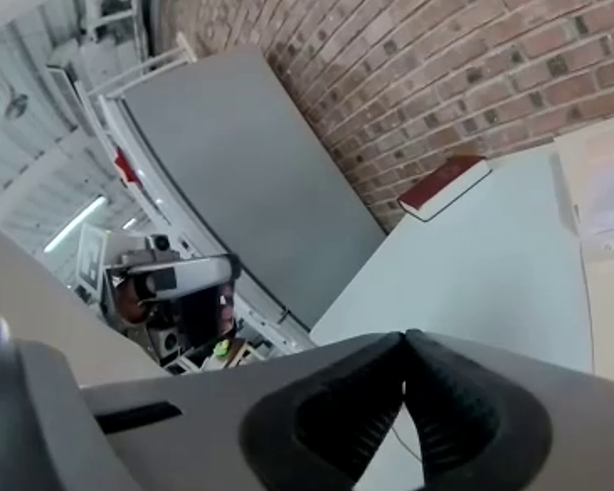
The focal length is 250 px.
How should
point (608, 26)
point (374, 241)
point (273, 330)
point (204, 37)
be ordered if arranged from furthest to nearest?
point (204, 37), point (374, 241), point (273, 330), point (608, 26)

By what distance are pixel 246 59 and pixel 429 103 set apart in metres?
0.735

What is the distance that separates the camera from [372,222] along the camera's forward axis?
1.111 metres

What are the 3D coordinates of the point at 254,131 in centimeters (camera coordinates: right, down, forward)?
(-20.5, -39.7, 90.2)

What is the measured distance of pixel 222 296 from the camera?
0.285 metres

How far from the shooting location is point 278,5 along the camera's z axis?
2.512 ft

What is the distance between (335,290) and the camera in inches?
39.88

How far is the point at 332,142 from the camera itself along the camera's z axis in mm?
1066

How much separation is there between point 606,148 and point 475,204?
30.0cm

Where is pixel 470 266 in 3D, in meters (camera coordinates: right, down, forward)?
(0.262, 0.043, 0.361)

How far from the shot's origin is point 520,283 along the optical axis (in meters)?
0.262

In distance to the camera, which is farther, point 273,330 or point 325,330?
point 273,330

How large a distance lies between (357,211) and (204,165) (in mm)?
613

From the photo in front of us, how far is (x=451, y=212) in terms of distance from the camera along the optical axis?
52.2 centimetres

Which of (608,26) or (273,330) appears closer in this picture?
(608,26)

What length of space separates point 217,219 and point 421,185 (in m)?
0.640

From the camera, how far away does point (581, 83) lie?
261mm

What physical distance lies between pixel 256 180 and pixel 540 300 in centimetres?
87.4

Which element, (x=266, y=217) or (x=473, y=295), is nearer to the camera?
(x=473, y=295)

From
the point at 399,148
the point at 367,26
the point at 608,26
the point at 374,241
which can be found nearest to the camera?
the point at 608,26

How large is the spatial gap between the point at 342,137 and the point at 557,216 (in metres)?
0.880

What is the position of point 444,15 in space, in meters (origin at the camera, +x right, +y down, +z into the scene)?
(0.287, -0.563, 0.404)

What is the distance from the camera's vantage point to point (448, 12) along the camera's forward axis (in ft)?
1.287
